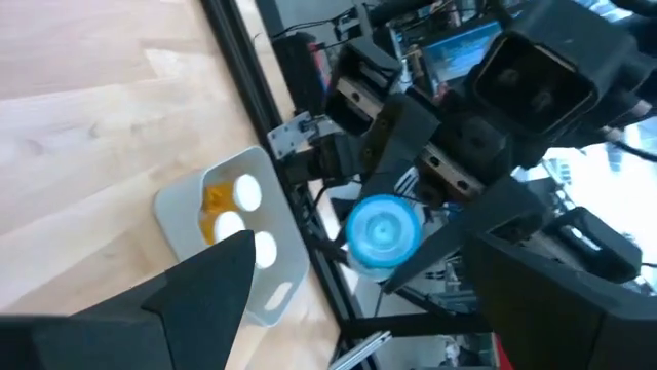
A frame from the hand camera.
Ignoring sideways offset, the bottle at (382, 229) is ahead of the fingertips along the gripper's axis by 0.03 meters.
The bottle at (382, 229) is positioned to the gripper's right.
